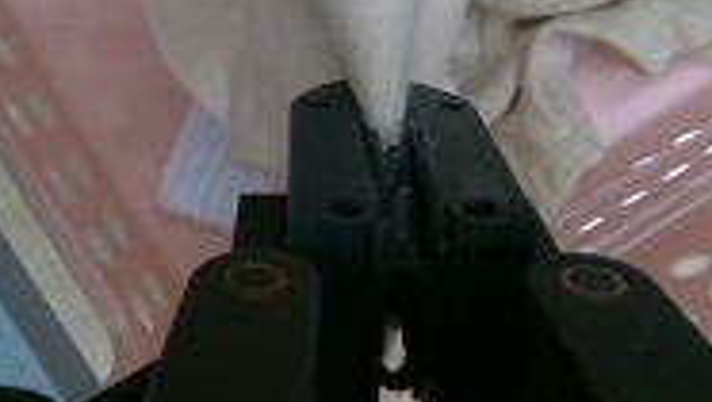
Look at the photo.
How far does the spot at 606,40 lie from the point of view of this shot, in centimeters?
18.5 cm from the camera.
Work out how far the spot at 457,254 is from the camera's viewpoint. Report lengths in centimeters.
Approximately 8.1 cm.
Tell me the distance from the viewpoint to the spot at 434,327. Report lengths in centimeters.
Looks like 8.6 cm.
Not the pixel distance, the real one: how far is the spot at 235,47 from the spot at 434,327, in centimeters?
Close to 8.7 cm.
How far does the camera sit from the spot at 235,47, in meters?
Somewhere near 0.156 m.
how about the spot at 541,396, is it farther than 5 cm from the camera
yep
